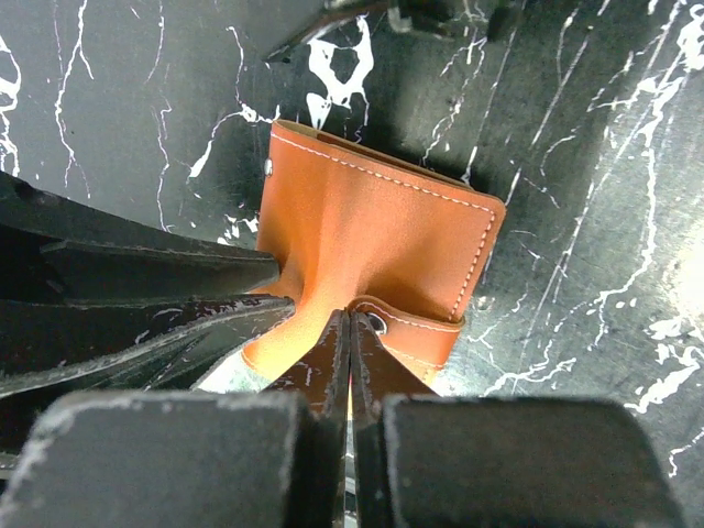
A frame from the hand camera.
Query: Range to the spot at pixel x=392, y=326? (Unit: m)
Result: 0.144 m.
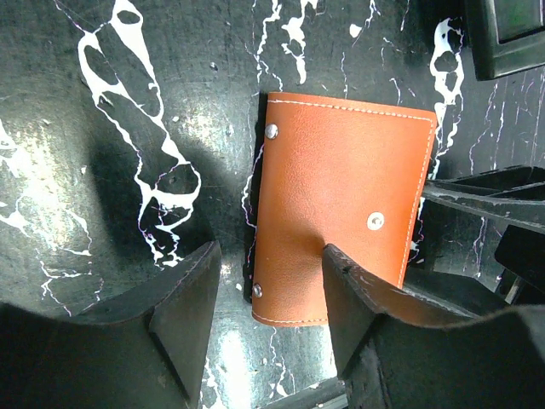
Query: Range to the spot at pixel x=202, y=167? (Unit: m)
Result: 0.141 m.
